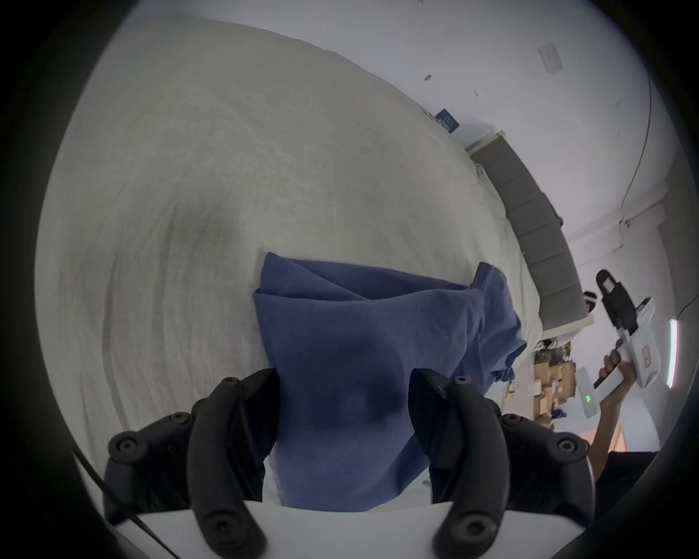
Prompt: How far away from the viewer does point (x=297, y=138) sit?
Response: 16.5 centimeters

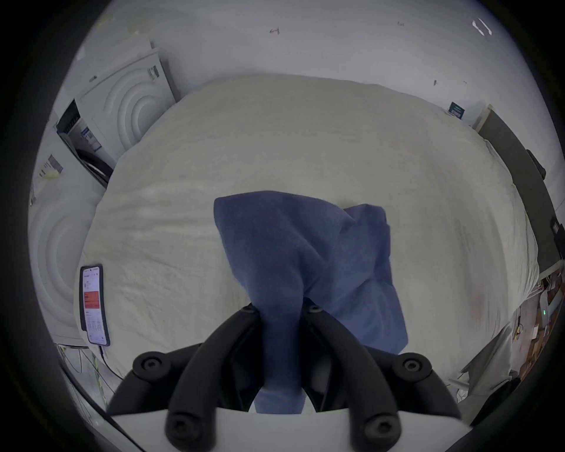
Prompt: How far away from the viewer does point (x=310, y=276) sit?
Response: 11.3 centimeters

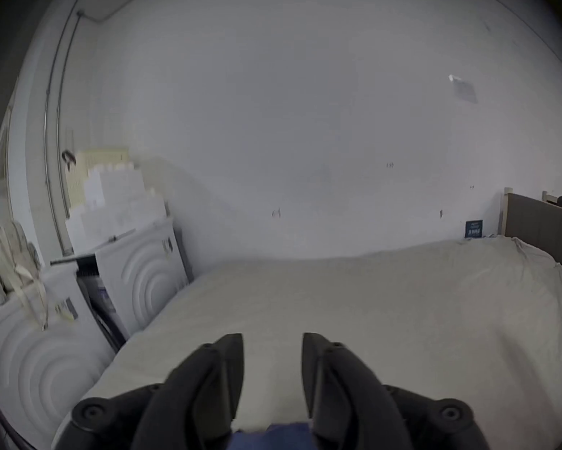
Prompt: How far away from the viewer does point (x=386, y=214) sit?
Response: 103.8 centimeters

